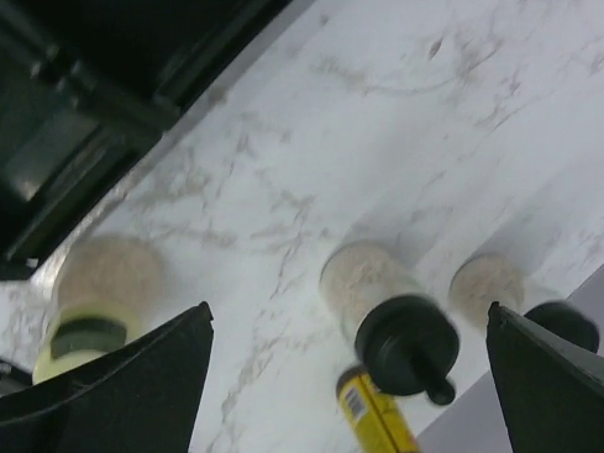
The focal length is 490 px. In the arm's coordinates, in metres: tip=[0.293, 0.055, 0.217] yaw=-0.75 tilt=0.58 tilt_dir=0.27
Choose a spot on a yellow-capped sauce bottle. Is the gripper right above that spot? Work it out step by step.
Yellow-capped sauce bottle: pixel (390, 448)
Where the gripper would land: (253, 176)
Gap right in the picture ≈ 0.070 m
Gap up in the picture ≈ -0.182 m
Picture right, in the arm's axes = (cos(yaw), sin(yaw)) = (cos(-0.75), sin(-0.75)) = (0.732, -0.682)
Picture up, in the arm's axes = (-sin(yaw), cos(yaw)) = (0.682, 0.732)
Move = gap right × picture right + gap up × picture up = 0.070 × (0.732, -0.682) + (-0.182) × (0.682, 0.732) = (-0.073, -0.181) m
New position = tip + move = (0.293, 0.055) + (-0.073, -0.181) = (0.220, -0.126) m
Distance to move = √((-0.073)² + (-0.181)²) = 0.195 m
Lined up (within 0.02 m)? 0.195 ≥ 0.02, so no
